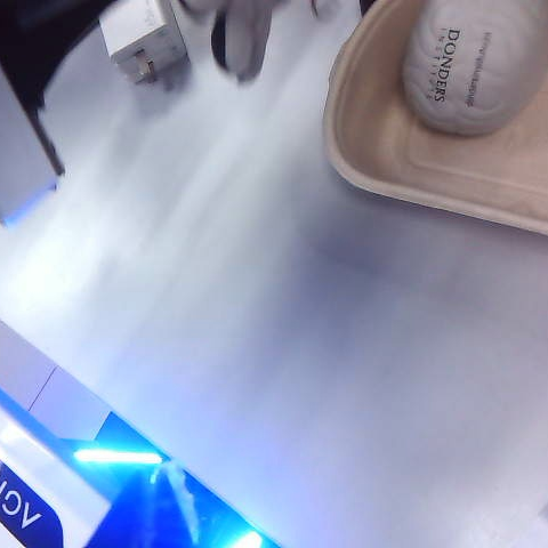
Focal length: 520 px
Question: How far ahead along the tool axis is the beige bowl at (496, 177) from the TCP, in m?
Answer: 0.182

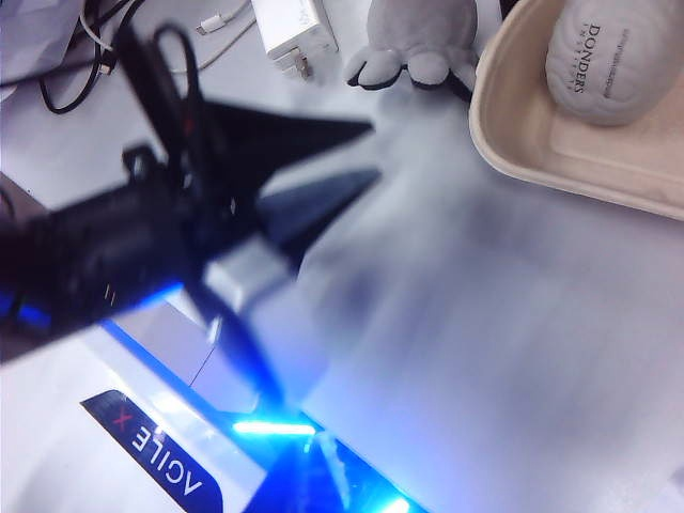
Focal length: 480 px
Question: How far ahead along the tool axis is the charger at (295, 29) from the TCP, in m?
Answer: 0.291

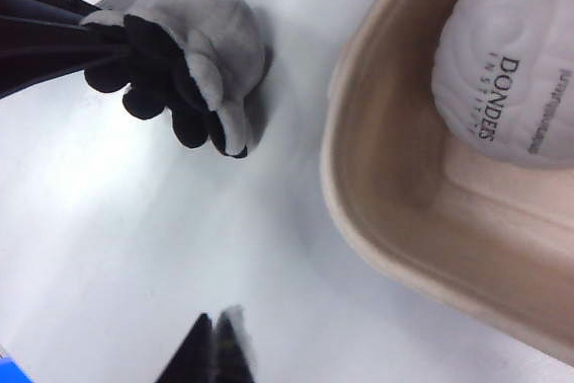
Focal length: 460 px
Question: How far ahead along the tool axis is the beige bowl at (474, 230) from the TCP, in m?
Answer: 0.069

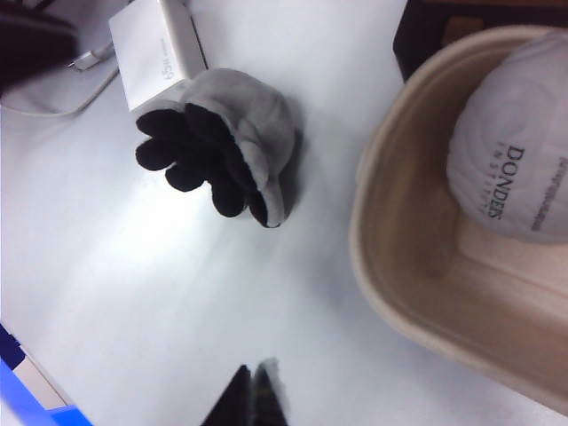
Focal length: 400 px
Question: How far ahead along the tool axis is the beige bowl at (480, 296) from the TCP, in m?
Answer: 0.069

